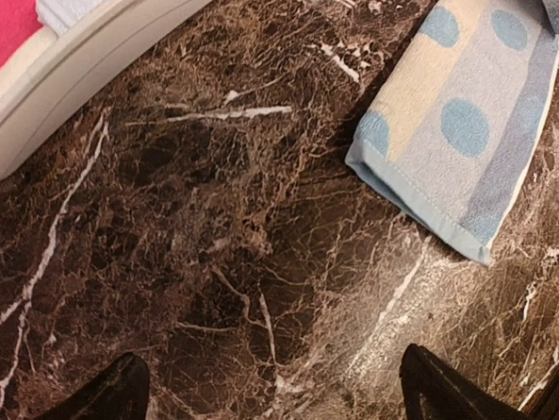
<question>Please say distance from gripper finger tip until the towel located at 447,137. In mm, please. Roughly is fine.</question>
<answer>188 mm</answer>
